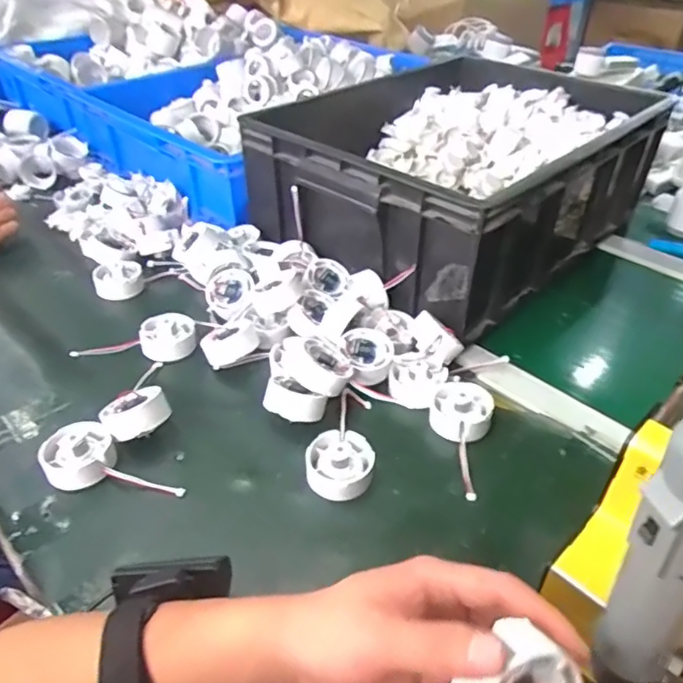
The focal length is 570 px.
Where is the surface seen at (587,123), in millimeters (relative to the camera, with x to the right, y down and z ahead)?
(328, -290, 761)

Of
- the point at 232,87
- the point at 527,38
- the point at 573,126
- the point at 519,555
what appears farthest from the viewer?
the point at 527,38

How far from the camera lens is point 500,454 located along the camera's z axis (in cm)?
48.4

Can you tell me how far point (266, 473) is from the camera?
47.7 cm

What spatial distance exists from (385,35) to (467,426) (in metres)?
1.129

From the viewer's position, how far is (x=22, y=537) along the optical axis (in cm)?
42.5

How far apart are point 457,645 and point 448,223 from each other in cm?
37.4

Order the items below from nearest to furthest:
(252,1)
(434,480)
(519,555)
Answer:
(519,555) < (434,480) < (252,1)

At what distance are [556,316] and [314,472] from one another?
1.173 ft

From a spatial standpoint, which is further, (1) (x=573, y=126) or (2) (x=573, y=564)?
(1) (x=573, y=126)

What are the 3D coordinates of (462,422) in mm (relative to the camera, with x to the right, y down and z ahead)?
(106, 71, 503)

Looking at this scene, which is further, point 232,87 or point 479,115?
point 232,87

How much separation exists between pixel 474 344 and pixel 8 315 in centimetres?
53.1

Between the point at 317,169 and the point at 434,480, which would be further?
the point at 317,169

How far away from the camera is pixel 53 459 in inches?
18.48

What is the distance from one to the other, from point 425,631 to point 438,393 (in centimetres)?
29.4

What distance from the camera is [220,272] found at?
2.125 feet

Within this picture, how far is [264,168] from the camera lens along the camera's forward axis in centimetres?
68.3

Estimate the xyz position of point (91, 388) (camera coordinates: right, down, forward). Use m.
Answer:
(-0.242, 0.045, 0.555)

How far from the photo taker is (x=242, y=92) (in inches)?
38.35

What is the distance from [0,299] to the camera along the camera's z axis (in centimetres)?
66.7

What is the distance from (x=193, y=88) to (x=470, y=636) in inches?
40.03

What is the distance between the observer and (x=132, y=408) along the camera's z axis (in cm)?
48.4
